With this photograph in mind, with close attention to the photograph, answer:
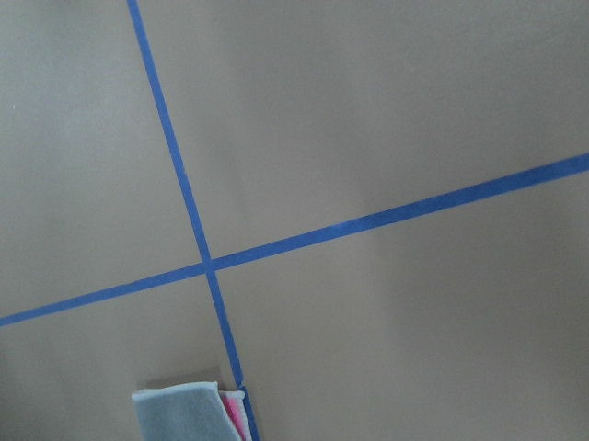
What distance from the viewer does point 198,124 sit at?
357mm

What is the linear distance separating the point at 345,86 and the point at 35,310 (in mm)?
418

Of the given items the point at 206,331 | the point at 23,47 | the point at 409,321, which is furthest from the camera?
the point at 23,47

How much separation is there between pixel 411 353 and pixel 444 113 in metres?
0.17

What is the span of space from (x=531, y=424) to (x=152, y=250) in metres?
0.33

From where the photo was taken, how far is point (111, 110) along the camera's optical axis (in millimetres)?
395

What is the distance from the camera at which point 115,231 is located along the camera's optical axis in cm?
40.9

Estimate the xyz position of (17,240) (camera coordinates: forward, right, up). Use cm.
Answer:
(47.4, -31.1, -2.4)

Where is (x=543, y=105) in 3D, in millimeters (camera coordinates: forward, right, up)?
(254, 149, 68)

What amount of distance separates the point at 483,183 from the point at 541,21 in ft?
0.33

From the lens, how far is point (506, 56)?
0.26m

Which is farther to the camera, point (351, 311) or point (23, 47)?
point (23, 47)

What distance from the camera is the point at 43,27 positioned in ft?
1.38

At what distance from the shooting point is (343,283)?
318 mm

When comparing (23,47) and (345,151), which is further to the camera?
(23,47)

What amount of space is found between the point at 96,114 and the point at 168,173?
10.2 centimetres

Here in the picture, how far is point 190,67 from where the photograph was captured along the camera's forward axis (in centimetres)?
35.4

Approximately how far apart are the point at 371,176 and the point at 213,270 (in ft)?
0.52

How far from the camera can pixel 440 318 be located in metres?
0.29

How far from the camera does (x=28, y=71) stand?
436 millimetres

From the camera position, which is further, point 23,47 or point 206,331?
point 23,47

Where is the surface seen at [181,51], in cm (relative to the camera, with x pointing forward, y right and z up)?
(35.6, -9.5, 14.1)

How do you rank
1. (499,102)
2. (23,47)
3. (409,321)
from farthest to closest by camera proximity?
(23,47) → (409,321) → (499,102)
